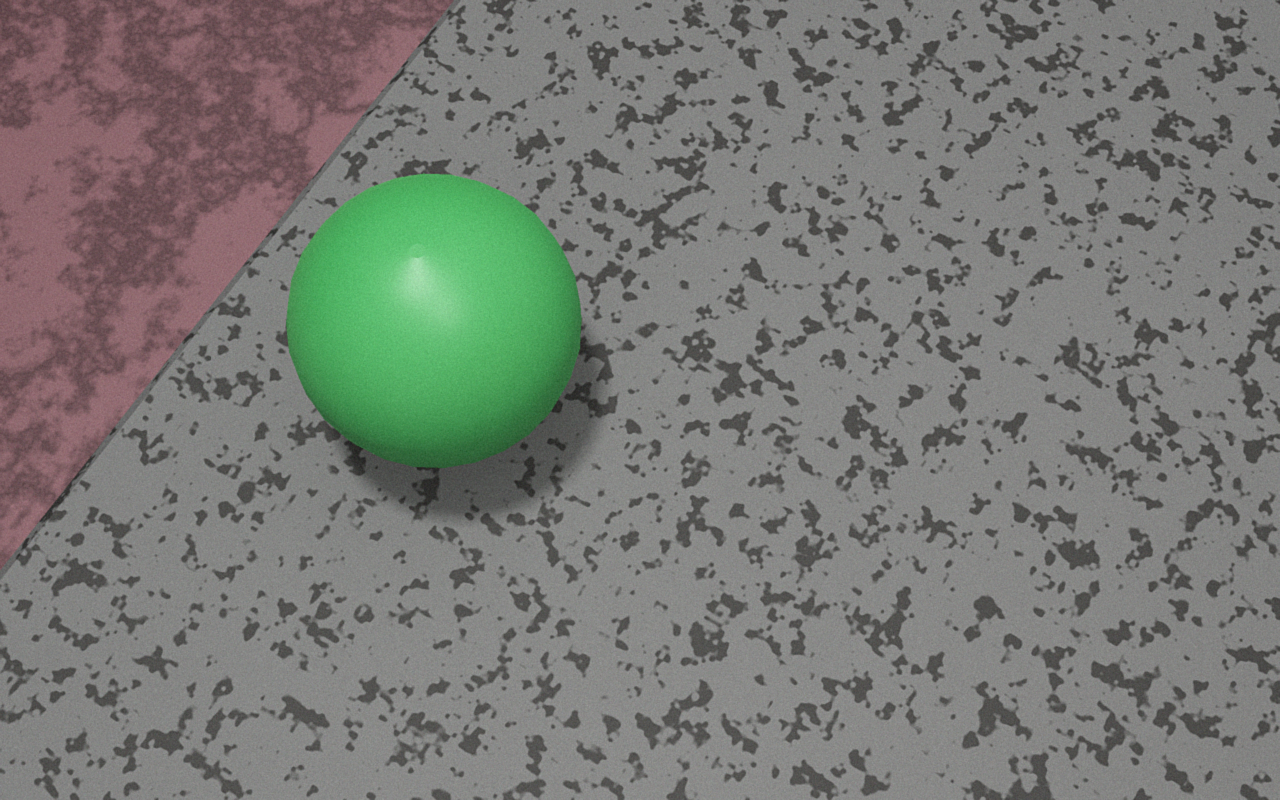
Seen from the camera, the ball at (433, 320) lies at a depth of 21cm.
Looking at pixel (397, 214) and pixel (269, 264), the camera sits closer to pixel (397, 214).
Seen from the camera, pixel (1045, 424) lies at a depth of 25cm.
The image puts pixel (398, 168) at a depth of 26cm.
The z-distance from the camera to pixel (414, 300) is 21cm.
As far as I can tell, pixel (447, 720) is 23cm from the camera.
